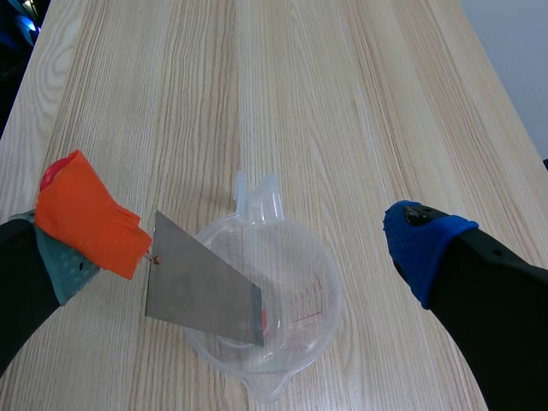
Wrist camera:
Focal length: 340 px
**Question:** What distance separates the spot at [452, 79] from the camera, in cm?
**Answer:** Approx. 46.5 centimeters

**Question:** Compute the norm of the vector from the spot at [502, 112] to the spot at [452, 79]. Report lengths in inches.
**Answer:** Approx. 3.2 inches

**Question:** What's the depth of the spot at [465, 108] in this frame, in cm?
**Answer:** Approx. 44.2 centimeters

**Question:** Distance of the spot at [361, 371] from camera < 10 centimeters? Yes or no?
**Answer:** No

